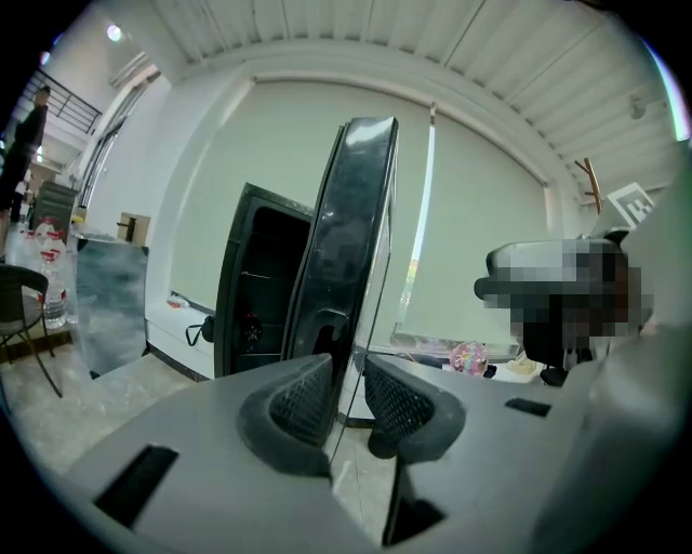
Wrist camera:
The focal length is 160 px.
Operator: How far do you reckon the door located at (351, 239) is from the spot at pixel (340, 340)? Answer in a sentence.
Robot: Going straight from the door located at (351, 239) to the spot at pixel (340, 340) covers 67 mm.
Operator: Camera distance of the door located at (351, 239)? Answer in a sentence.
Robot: The range from the camera to the door located at (351, 239) is 104 mm.
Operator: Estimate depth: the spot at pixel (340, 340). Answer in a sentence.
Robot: The camera's distance to the spot at pixel (340, 340) comes out to 104 mm.
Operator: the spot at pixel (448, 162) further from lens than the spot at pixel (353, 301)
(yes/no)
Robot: Yes
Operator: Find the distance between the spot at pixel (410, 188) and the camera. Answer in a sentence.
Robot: The distance from the camera to the spot at pixel (410, 188) is 1018 mm.
